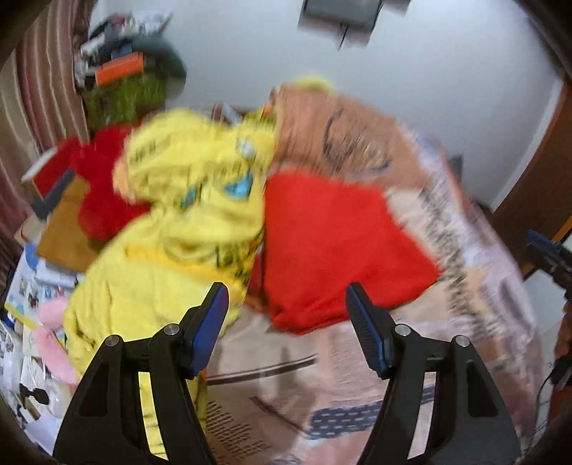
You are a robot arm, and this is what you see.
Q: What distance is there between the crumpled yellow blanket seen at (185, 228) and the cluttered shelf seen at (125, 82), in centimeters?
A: 113.9 centimeters
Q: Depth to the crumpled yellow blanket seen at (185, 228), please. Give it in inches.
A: 9.4 inches
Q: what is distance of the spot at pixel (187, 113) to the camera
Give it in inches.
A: 15.8 inches
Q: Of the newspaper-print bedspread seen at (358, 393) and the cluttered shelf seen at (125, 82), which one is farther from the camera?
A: the cluttered shelf
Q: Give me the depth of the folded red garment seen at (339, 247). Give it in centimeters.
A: 29.6 centimeters
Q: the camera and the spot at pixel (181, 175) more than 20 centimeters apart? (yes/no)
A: yes
